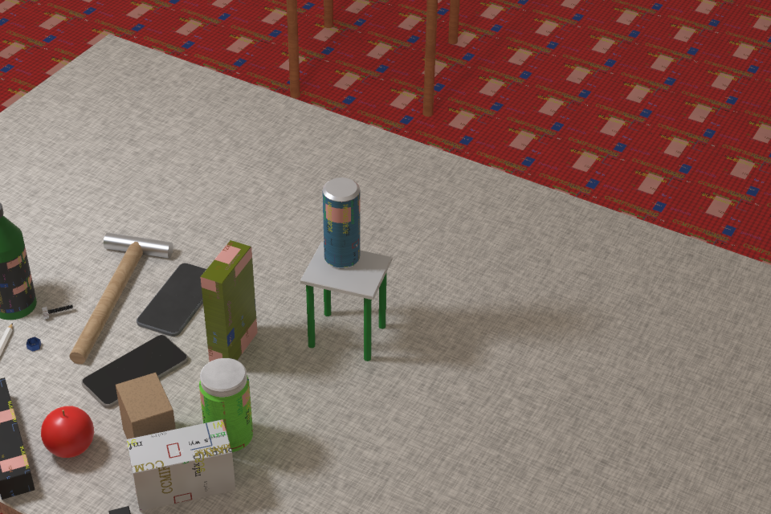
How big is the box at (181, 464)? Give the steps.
Actual span ≈ 13.1 cm
Edge pixels: (133, 475), (231, 454)
Apparent span = √((231 - 133)² + (475 - 454)²) = 100 px
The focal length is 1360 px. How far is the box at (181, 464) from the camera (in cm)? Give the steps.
Depth = focal length × actual span / apparent span = 1360 × 13.1 / 100 = 178.2 cm
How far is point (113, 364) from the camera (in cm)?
202.7
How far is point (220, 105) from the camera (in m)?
2.549
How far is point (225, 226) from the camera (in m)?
2.284
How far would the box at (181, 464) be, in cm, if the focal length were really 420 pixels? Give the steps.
Depth = focal length × actual span / apparent span = 420 × 13.1 / 100 = 55.0 cm
